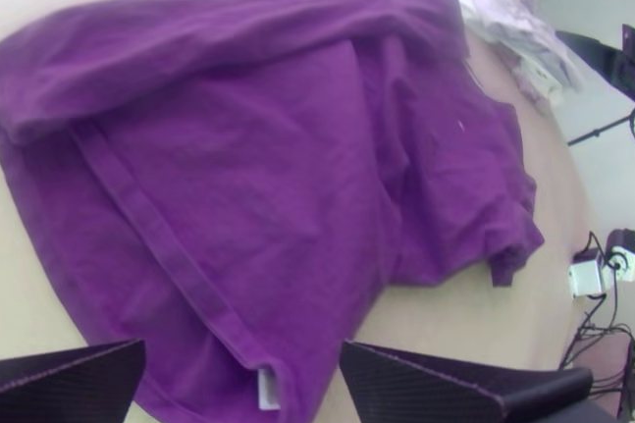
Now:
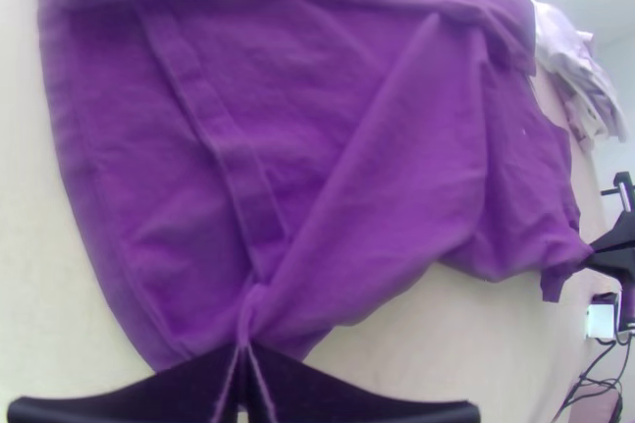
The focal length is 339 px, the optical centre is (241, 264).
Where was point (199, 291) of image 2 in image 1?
[169, 358]
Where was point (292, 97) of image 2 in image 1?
[214, 185]
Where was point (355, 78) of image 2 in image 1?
[268, 147]
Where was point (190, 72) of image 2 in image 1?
[125, 187]
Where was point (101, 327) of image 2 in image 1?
hidden
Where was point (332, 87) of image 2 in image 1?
[247, 164]
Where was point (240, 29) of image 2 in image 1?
[162, 133]
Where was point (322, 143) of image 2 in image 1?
[245, 219]
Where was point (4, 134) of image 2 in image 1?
[2, 264]
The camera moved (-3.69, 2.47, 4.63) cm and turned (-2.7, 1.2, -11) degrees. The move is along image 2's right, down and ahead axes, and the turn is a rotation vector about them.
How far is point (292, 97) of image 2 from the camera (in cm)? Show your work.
In image 1: (214, 185)
Lens distortion: too large to triangulate
Depth ~ 16.0 cm
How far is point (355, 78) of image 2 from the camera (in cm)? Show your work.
In image 1: (268, 147)
Lens distortion: too large to triangulate
Depth ~ 16.7 cm
